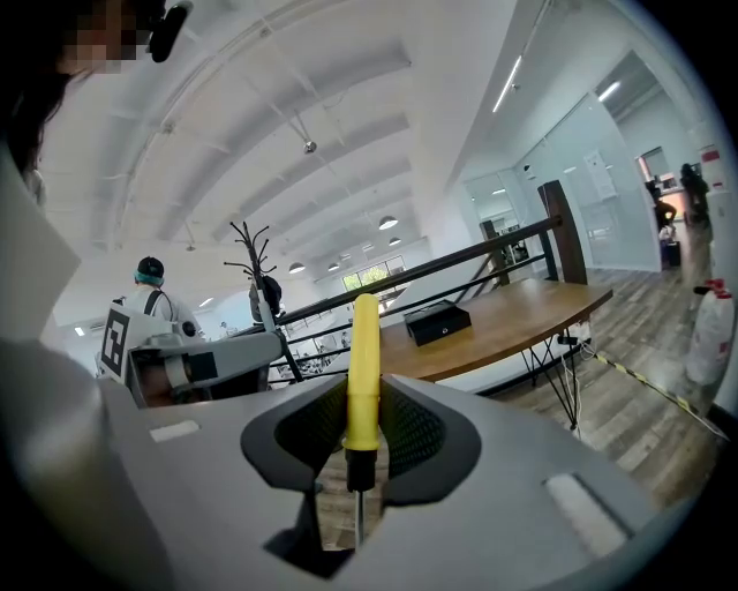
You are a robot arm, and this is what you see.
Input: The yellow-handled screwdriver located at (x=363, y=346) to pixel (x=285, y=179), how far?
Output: About 4.16m.
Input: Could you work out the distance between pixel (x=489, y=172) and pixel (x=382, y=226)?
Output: It's about 2.73m.
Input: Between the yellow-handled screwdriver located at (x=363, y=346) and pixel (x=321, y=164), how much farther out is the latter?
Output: Around 2.93m deeper.
